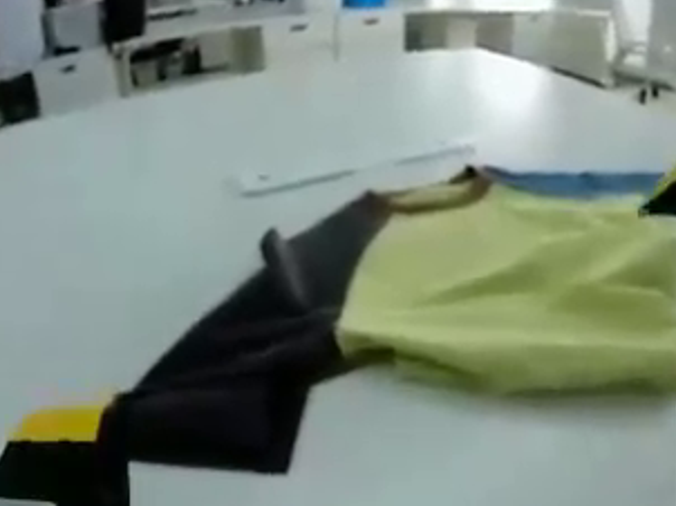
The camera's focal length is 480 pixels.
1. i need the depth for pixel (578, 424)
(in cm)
23.9 cm from the camera.
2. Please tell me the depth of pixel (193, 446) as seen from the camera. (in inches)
I'd estimate 9.6 in.
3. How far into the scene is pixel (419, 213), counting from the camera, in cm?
42.7 cm, roughly.
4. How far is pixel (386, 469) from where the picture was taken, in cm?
Estimated at 23.8 cm.
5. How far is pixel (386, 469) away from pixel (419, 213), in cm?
24.9 cm or so.
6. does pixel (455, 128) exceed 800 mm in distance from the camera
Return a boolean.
False
